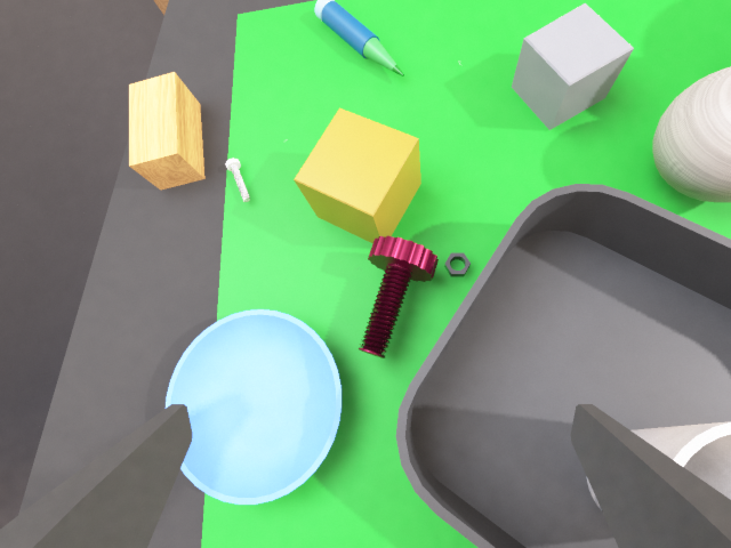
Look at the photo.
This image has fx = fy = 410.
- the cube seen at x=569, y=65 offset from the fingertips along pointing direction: 0.17 m
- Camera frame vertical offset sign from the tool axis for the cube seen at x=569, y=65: up
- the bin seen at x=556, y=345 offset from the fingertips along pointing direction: 0.11 m
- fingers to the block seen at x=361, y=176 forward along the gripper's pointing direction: 0.13 m
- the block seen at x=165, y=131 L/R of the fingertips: left
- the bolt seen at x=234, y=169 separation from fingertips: 0.23 m
